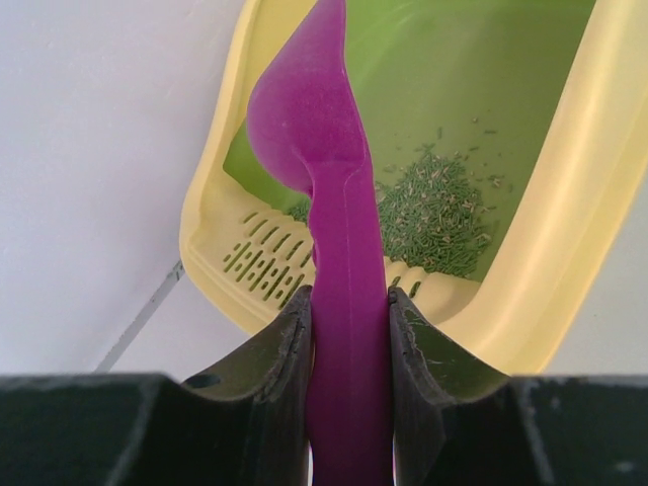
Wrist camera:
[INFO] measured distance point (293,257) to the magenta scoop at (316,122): 4.8 in
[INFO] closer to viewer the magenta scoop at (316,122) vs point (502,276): the magenta scoop at (316,122)
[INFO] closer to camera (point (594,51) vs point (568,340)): point (594,51)
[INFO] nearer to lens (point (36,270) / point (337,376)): point (337,376)
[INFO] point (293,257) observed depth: 10.4 in
